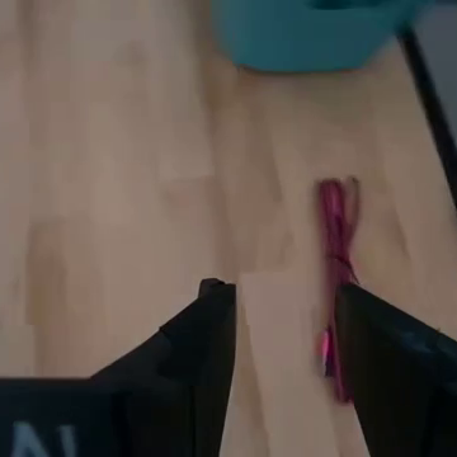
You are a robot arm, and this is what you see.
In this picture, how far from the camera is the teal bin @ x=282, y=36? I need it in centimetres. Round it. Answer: Estimated at 31 cm.
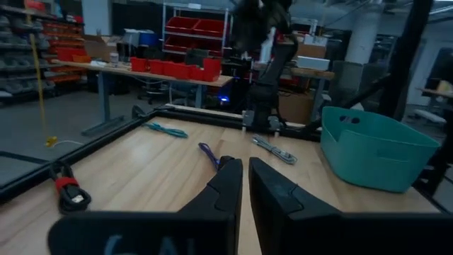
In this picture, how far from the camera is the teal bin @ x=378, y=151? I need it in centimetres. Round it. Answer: Estimated at 45 cm.
